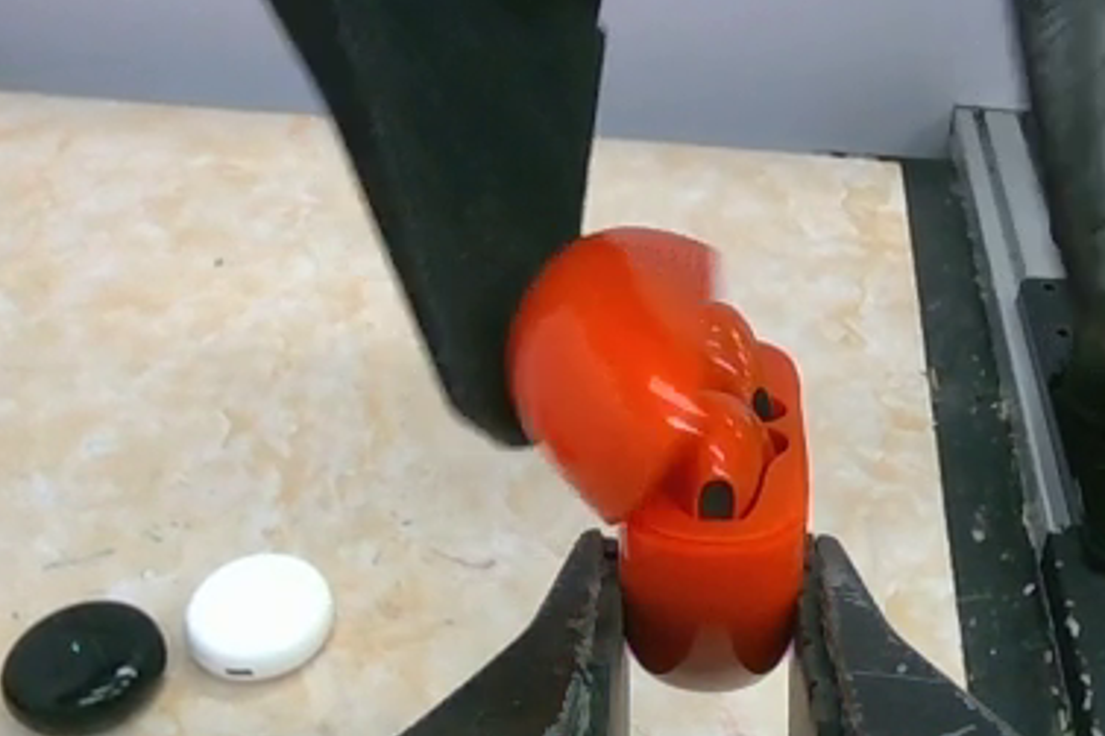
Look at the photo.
<question>Across, is the white round case @ [262, 617] bigger than 20 mm?</question>
<answer>yes</answer>
<question>Guess how far the lid is from the lens. Use mm.</question>
<answer>118</answer>
<question>How far are the marble-patterned table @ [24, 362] and the white round case @ [262, 617] from each other? Use mm.</question>
<answer>221</answer>
<question>Determine whether the marble-patterned table or the red charging case @ [704, 582] is closer to the camera.</question>
<answer>red charging case</answer>
<question>I need the actual distance from the lid @ [605, 365] to the black round case @ [86, 664], not the on-screen one. Use mm.</question>
<answer>326</answer>
